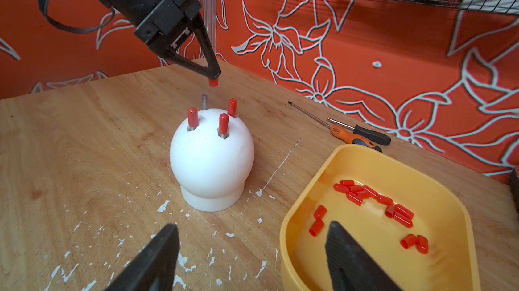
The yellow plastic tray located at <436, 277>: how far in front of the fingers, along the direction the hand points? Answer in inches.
2.8 inches

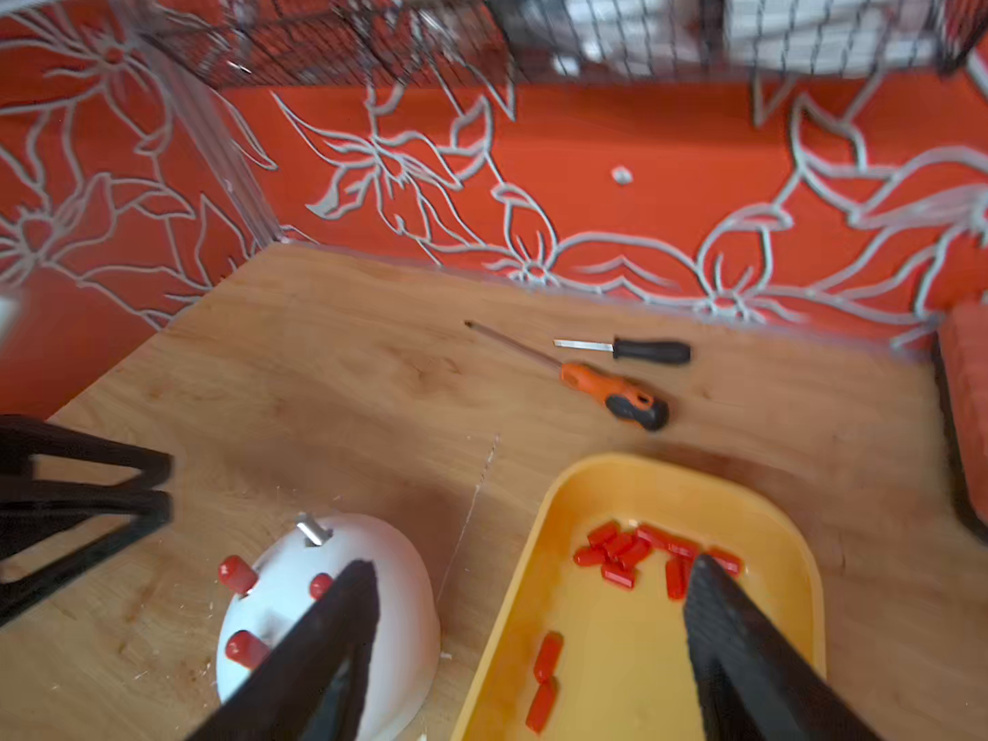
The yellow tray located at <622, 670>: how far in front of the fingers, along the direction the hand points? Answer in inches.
4.2 inches

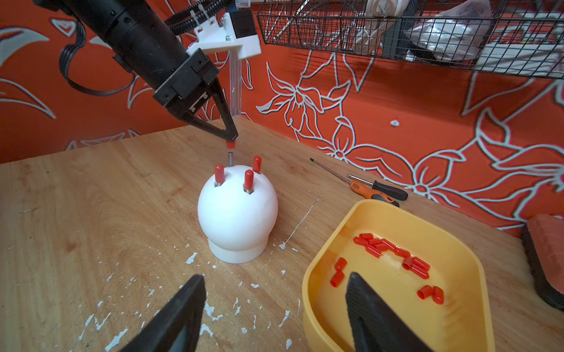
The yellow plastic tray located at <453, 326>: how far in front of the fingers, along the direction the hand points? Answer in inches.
2.7 inches

